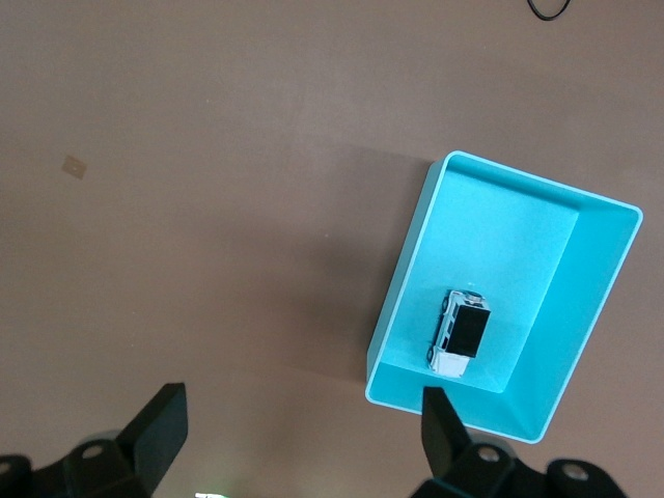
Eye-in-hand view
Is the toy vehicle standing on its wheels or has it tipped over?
It looks upright, with its roof facing up.
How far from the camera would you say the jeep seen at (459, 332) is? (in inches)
That's 21.0 in.
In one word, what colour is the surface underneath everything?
Brown
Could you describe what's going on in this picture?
A bright blue rectangular container sits on a plain brownish surface, with a small white toy car with a black roof inside it. Two dark gripper fingers reach in from the bottom edge, and a bit of black cable shows at the top.
